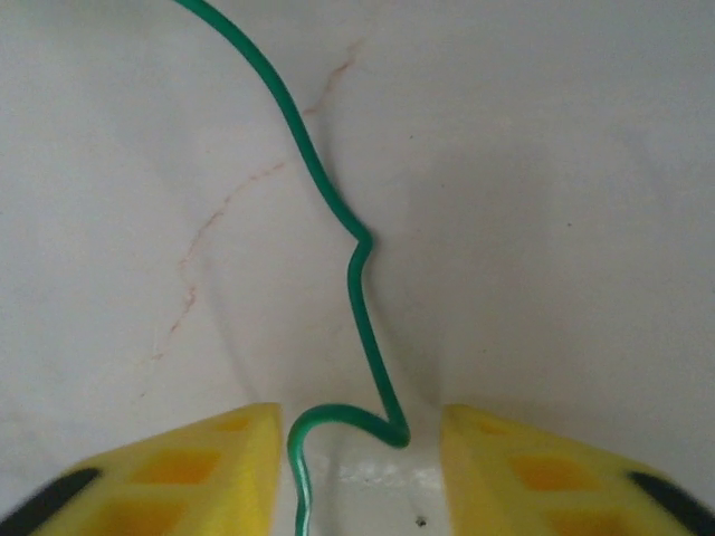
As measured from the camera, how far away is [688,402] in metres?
0.083

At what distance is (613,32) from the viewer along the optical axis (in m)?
0.077

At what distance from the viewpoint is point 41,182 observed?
0.366 feet

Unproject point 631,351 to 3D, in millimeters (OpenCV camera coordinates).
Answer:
(53, 16, 84)

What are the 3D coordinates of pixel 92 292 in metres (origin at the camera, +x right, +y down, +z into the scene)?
(-0.068, 0.006, 0.113)

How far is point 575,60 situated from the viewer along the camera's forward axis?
0.079 meters

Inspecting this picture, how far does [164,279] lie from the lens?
107 millimetres

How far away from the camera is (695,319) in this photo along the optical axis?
81mm

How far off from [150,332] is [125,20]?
0.241 ft

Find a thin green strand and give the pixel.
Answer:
[355,290]

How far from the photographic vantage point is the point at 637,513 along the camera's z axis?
55 mm

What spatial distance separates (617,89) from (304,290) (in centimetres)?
7.2

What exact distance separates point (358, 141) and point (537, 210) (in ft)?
0.126

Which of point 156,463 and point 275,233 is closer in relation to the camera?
point 156,463

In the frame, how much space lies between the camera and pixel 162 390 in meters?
0.112

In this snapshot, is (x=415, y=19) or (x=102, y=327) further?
(x=102, y=327)

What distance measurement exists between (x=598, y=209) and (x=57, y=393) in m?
0.142
